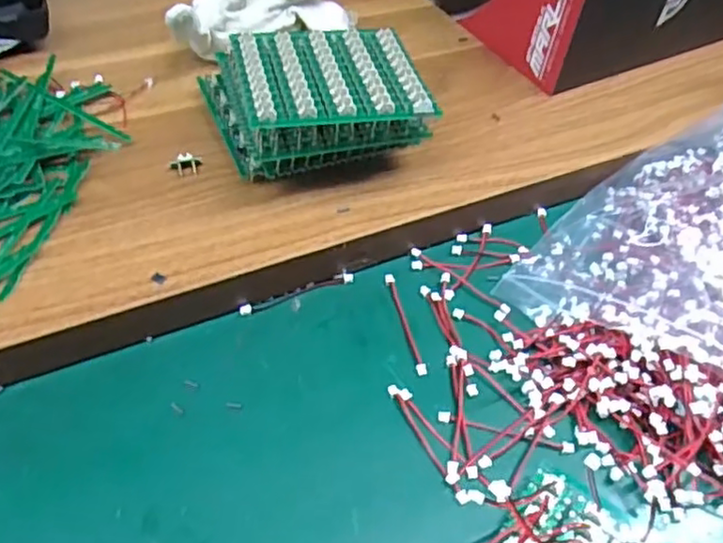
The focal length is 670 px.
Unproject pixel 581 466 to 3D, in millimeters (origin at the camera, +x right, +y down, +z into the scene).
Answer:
(92, 81, 279)

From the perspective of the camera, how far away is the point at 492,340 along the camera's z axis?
317 mm

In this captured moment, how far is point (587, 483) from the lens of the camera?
0.27 metres

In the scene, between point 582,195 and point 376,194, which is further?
point 582,195

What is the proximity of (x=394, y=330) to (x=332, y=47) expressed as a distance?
0.14 m

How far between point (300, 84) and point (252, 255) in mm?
82

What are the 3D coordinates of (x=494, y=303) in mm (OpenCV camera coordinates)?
(65, 16, 329)

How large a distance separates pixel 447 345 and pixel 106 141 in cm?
19.7

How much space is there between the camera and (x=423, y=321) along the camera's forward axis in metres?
0.32

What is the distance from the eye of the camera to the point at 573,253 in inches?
13.92

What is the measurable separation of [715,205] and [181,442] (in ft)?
0.96

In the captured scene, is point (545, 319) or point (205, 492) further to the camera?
point (545, 319)

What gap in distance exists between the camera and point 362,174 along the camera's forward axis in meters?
0.35

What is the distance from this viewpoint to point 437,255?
1.146ft

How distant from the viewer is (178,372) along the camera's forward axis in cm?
29.1

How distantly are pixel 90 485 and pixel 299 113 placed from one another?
0.571 ft

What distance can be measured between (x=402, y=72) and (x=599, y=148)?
0.435ft

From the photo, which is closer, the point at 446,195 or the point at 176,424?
the point at 176,424

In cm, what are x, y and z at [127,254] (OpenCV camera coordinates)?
(-10.5, -0.8, 30.0)

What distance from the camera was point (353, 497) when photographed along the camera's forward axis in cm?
26.7

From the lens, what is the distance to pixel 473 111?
1.291 feet

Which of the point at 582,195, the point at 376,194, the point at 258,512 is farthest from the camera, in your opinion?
the point at 582,195

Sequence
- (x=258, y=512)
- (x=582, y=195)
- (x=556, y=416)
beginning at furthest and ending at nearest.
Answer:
(x=582, y=195)
(x=556, y=416)
(x=258, y=512)
